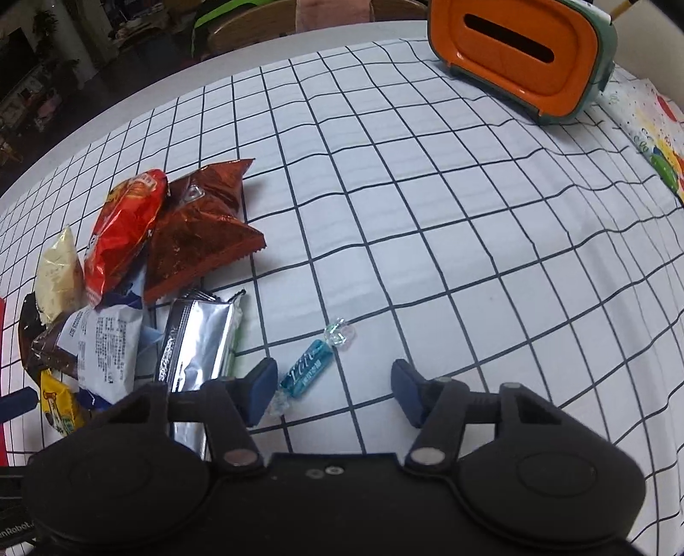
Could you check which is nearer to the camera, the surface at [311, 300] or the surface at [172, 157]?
surface at [311, 300]
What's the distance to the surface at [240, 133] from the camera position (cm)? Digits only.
26.7
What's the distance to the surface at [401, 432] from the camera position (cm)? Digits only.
15.4
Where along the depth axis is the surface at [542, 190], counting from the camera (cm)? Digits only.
21.0
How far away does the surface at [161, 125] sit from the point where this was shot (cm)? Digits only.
29.8
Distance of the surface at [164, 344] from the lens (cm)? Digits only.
16.6
